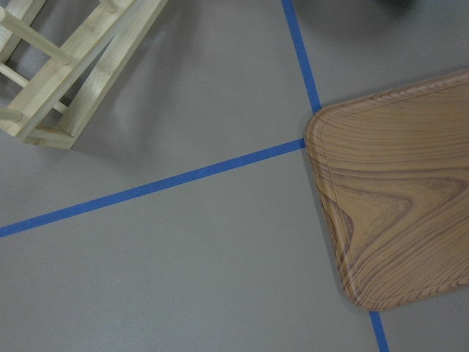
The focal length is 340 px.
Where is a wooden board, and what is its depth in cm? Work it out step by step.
Position in the image: (396, 206)
Opposite edges: (382, 92), (436, 294)
Apparent span = √((436 − 382)² + (294 − 92)²) = 209 px
True span ≈ 21.3 cm
Depth = focal length × true span / apparent span = 340 × 21.3 / 209 = 34.7 cm
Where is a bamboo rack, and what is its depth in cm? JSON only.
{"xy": [65, 65], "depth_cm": 26.4}
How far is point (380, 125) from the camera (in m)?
0.34
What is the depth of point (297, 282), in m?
0.36
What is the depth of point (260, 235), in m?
0.35
